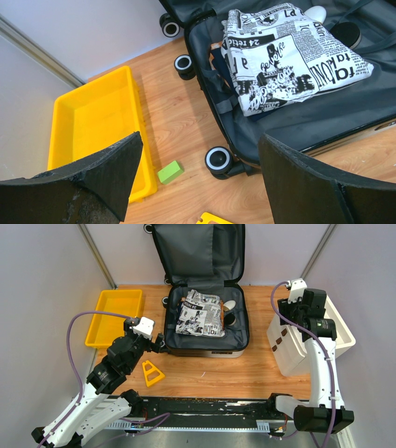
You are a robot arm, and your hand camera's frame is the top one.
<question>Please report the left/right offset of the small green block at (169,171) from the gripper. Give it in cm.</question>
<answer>left by 6.6 cm</answer>
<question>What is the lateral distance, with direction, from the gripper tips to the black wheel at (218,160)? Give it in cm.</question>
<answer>right by 3.3 cm</answer>
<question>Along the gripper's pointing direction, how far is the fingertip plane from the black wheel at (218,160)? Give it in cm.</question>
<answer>9.1 cm</answer>
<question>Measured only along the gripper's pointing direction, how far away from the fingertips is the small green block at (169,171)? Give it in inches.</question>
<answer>3.6 in</answer>
